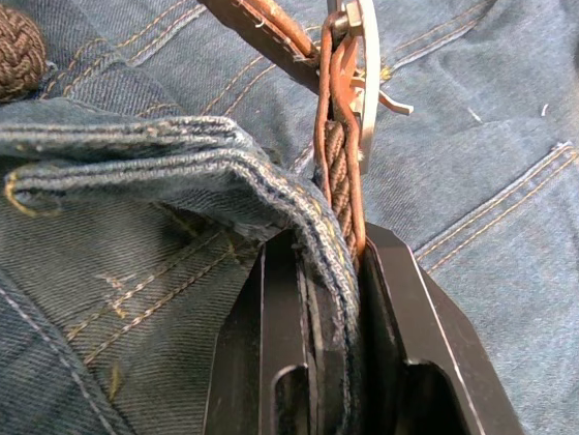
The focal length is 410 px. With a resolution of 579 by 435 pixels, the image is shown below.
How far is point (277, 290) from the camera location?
6.4 centimetres

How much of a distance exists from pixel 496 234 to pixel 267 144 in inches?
3.64

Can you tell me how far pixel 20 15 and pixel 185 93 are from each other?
0.166ft

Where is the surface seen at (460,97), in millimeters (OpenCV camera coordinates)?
(79, -55, 187)

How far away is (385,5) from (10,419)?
22.0 cm

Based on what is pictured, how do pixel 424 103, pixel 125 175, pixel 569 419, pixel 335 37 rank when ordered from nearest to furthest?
1. pixel 125 175
2. pixel 335 37
3. pixel 569 419
4. pixel 424 103

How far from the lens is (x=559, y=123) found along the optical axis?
0.661ft

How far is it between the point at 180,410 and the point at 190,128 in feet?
0.21

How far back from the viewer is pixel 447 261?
0.459ft

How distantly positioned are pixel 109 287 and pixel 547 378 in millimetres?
138

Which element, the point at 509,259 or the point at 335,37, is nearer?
the point at 335,37

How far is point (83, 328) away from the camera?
0.10 metres

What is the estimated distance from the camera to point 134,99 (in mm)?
131

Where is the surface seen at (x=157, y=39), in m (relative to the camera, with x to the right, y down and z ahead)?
(-0.049, -0.067, 0.154)

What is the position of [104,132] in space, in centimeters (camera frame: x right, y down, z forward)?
(-2.9, -1.3, 6.4)

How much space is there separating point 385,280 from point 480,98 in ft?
0.53

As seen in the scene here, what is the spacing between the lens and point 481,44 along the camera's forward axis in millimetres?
204

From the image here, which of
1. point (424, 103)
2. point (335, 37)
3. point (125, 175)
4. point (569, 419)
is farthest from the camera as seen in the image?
point (424, 103)

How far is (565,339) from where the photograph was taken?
0.459 ft

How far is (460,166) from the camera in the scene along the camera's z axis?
0.536ft

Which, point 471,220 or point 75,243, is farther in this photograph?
point 471,220

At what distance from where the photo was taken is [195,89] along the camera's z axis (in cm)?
14.7

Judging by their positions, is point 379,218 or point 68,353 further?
point 379,218
